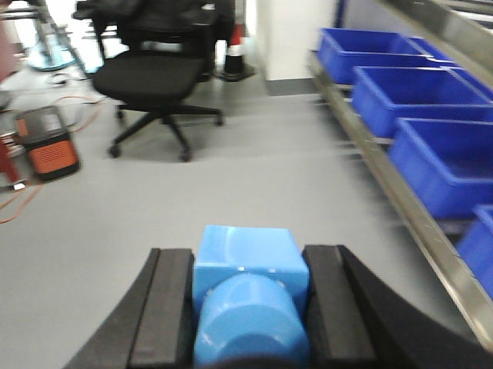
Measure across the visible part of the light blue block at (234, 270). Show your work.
Actual span ≈ 3.0 cm
Opposite edges: (194, 270), (307, 270)
Span in the image = 307 - 194 = 113 px
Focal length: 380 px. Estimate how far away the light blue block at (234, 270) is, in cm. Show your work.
Distance from the camera = focal length · actual span / span in the image = 380 · 3.0 / 113 = 10.1 cm
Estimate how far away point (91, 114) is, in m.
2.312
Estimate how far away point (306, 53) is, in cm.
229.2
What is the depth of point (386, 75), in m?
1.678
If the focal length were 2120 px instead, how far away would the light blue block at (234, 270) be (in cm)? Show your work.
Distance from the camera = focal length · actual span / span in the image = 2120 · 3.0 / 113 = 56.3 cm
